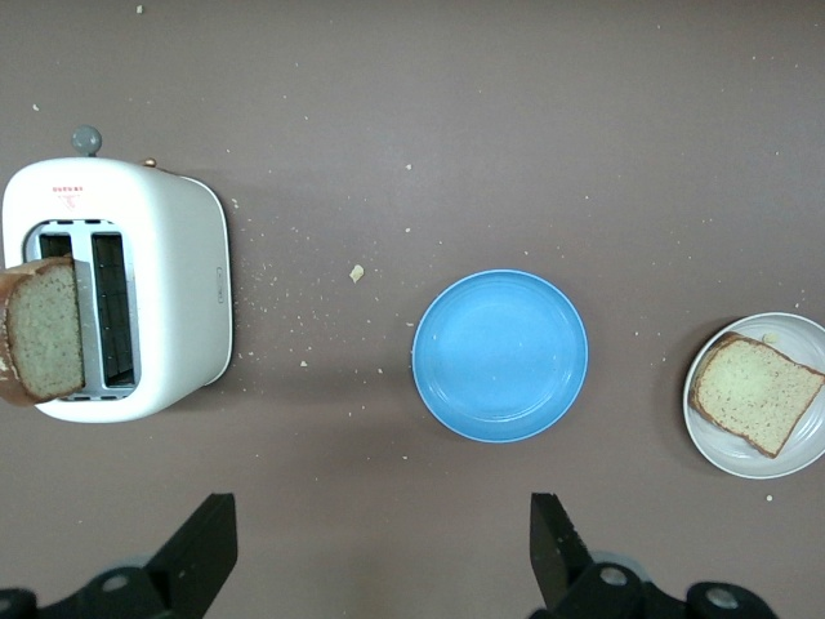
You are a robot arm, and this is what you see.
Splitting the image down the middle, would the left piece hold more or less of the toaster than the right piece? More.
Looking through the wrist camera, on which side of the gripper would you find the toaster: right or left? Left.
